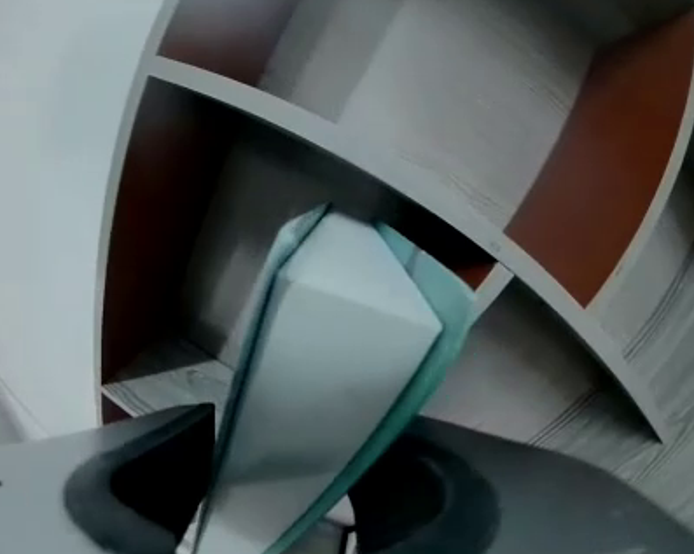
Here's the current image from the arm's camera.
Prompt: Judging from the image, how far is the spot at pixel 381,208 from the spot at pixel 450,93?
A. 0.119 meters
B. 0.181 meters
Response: A. 0.119 meters

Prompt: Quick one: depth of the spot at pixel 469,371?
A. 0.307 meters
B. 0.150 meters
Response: A. 0.307 meters

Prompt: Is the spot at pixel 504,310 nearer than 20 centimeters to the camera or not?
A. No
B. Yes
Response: A. No

